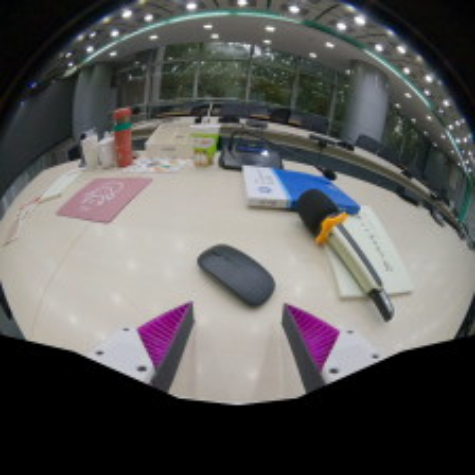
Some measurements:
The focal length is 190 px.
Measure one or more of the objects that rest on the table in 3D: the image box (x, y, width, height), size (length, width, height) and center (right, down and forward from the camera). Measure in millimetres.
- black computer mouse: [197, 244, 79, 61], [102, 49, 26], [-2, 49, 239] mm

